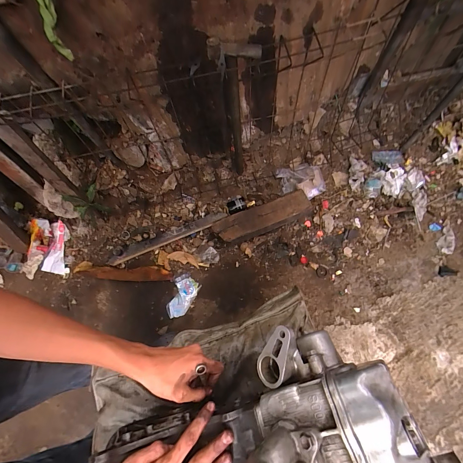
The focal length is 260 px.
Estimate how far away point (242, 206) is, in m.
1.236
